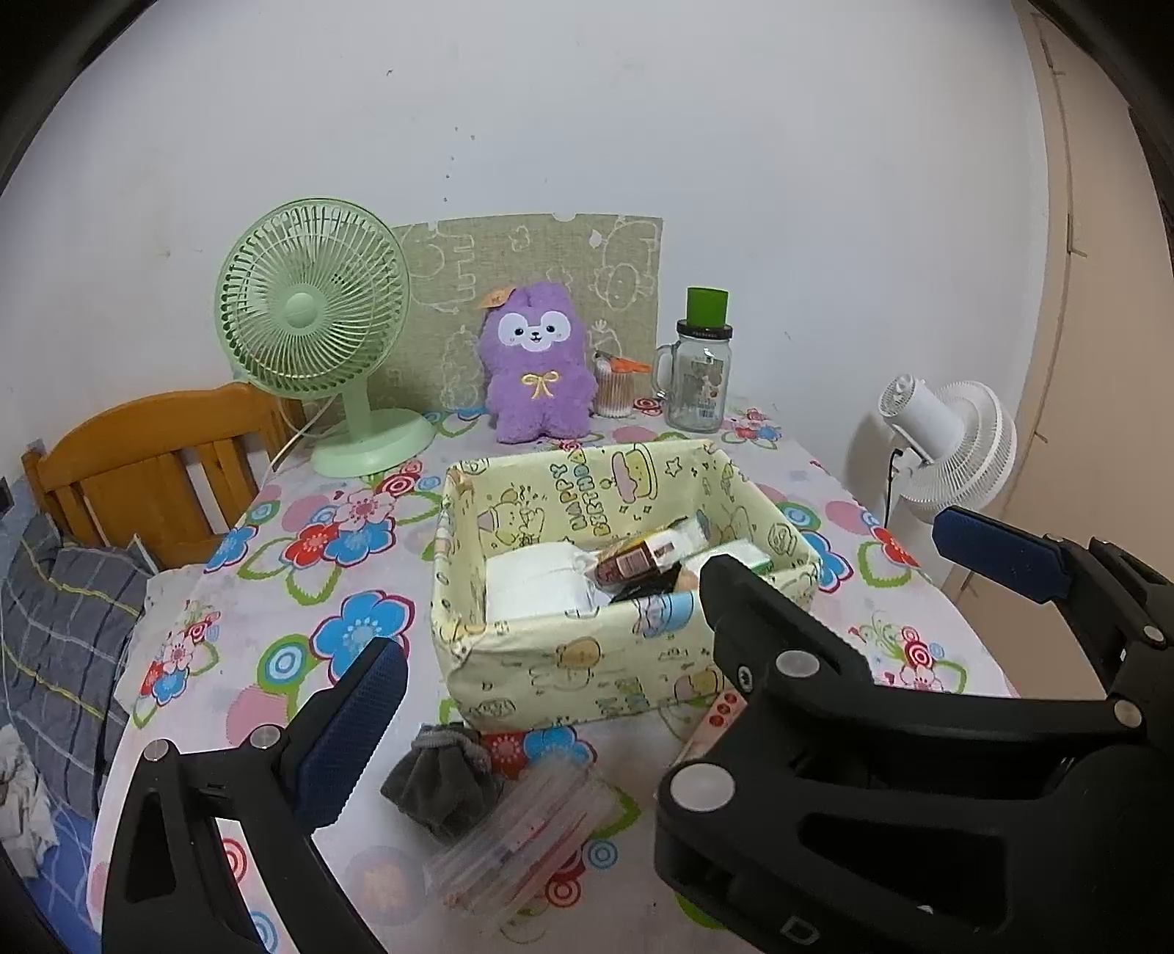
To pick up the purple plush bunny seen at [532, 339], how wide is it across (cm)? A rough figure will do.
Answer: approximately 12cm
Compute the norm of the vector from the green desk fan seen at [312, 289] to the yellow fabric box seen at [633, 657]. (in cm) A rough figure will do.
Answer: approximately 41cm
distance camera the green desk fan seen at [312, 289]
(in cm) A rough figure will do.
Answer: approximately 32cm
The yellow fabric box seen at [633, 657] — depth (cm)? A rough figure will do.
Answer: approximately 20cm
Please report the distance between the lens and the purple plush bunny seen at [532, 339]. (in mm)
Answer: approximately 519mm
